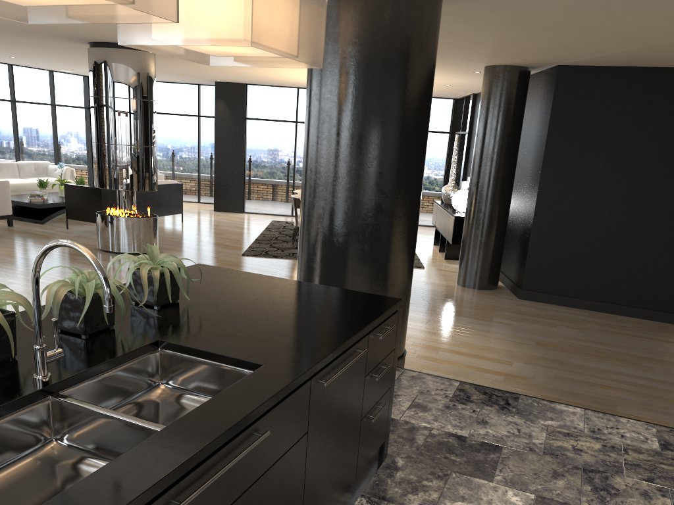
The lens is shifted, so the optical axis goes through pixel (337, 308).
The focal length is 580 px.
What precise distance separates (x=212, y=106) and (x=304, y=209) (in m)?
10.8

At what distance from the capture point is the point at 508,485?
2824 mm

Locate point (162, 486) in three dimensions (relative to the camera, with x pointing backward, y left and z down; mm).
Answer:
(-1238, 371, 381)

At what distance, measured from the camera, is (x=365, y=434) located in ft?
8.44

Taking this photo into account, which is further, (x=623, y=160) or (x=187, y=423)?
(x=623, y=160)

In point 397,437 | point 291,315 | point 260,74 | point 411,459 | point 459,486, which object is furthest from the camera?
point 260,74

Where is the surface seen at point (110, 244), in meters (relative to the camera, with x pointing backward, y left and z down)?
(-8.11, 3.16, -0.89)

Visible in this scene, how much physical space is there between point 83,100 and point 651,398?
1338 centimetres

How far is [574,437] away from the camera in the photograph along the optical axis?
3349 millimetres

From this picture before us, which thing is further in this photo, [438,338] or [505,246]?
[505,246]

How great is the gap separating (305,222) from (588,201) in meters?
4.22

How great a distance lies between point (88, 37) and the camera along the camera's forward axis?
704 cm

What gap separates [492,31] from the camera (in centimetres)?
493

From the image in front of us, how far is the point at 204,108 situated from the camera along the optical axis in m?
13.6

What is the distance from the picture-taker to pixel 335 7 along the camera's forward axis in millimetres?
3505

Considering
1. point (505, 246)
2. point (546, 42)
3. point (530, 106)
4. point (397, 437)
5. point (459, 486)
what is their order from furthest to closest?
point (505, 246) > point (530, 106) > point (546, 42) > point (397, 437) > point (459, 486)

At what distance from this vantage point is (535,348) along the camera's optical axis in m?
5.49

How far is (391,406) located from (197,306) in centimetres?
110

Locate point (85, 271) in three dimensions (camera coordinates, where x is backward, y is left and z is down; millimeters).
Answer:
(-2063, 894, -129)

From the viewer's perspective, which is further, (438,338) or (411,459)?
(438,338)

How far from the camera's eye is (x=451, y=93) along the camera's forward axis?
11.2 metres

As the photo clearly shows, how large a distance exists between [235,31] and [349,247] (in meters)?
2.14

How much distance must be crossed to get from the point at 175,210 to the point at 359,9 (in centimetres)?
809
